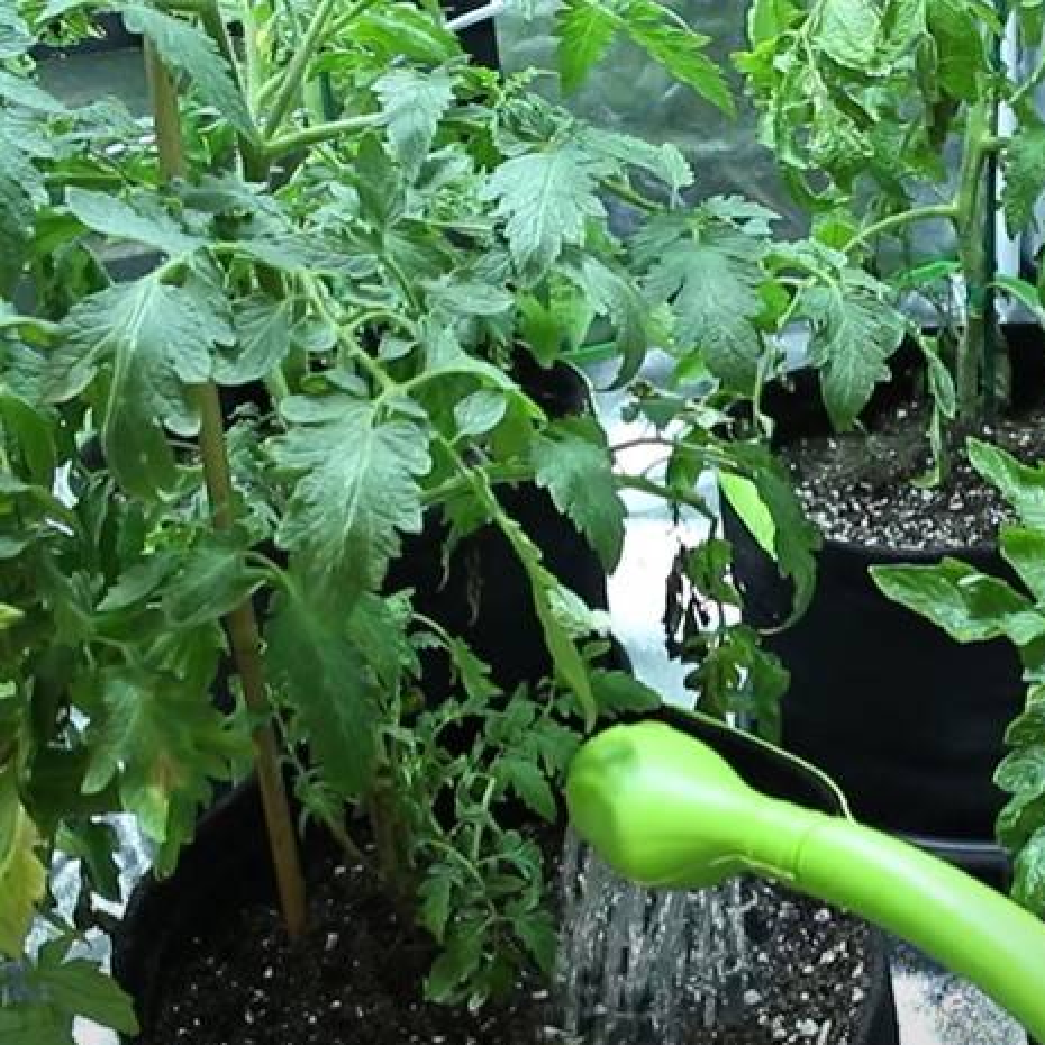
Of the spot at (621, 747) and the spot at (931, 756), the one farther from the camera is the spot at (931, 756).
The nearer to the camera, of the plant support stake at (225, 520) and the spot at (216, 909), is the plant support stake at (225, 520).
Between the spot at (203, 971) and the watering can spout at (812, 857), the more distant from the lens is the spot at (203, 971).
